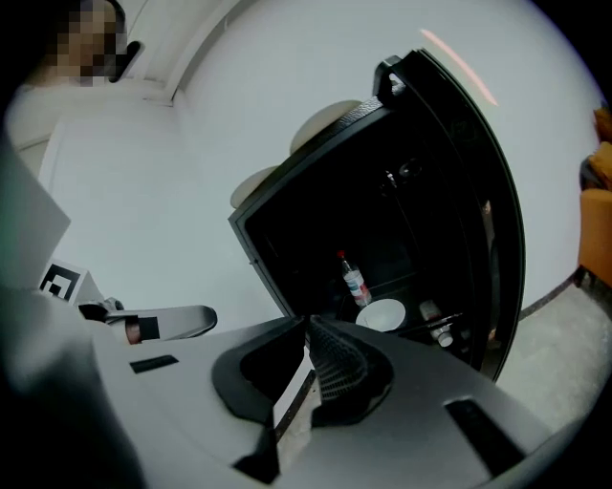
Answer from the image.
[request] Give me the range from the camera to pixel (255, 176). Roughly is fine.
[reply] 21 cm
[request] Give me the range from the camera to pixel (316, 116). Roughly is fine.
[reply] 14 cm
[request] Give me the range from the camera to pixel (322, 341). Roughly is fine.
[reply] 8 cm
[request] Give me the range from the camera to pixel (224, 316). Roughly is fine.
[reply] 61 cm
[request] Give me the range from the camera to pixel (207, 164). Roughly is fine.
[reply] 69 cm
